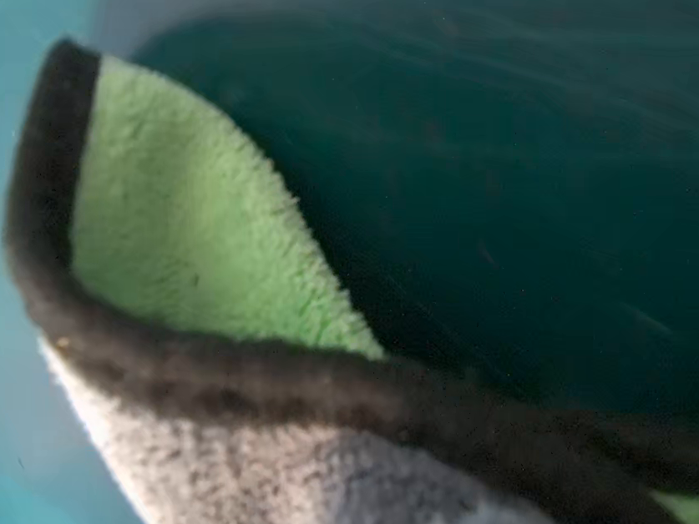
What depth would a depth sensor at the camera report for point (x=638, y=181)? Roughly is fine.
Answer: From the lens, point (x=638, y=181) is about 0.07 m away.
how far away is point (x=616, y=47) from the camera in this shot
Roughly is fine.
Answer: Point (x=616, y=47) lies at roughly 0.07 m from the camera.
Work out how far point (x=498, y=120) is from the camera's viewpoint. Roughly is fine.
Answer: Along the camera's viewing axis, point (x=498, y=120) is 0.08 m out.
